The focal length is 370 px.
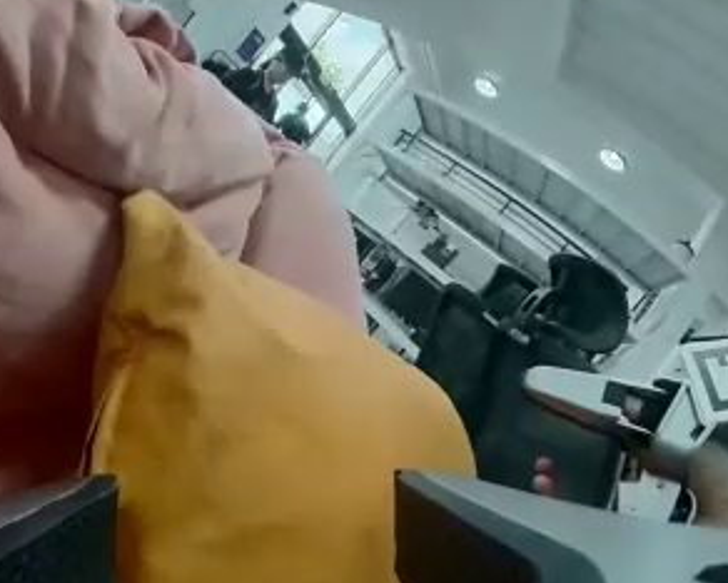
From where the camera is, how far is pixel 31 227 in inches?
4.11

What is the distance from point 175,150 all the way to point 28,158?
0.253 ft

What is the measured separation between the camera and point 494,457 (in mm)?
1002

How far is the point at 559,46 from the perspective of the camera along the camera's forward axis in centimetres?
220.6

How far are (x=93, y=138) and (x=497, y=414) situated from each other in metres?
1.109

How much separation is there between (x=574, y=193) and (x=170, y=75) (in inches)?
91.67

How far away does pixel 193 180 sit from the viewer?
19.5 cm

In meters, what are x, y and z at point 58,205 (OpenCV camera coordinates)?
(-0.120, -0.036, 0.117)

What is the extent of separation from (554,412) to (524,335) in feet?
2.135

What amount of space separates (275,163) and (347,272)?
140 mm

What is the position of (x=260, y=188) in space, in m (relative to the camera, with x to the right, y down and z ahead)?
(-0.085, -0.089, 0.304)

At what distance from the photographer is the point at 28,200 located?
10.3 centimetres

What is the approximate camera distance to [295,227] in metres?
0.366

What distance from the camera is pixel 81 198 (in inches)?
5.04

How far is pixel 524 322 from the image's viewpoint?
0.870 meters

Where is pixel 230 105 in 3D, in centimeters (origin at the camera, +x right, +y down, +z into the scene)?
(-8.6, -12.8, 22.9)

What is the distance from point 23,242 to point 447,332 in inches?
52.15

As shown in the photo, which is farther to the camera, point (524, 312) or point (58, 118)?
point (524, 312)

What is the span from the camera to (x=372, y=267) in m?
2.739
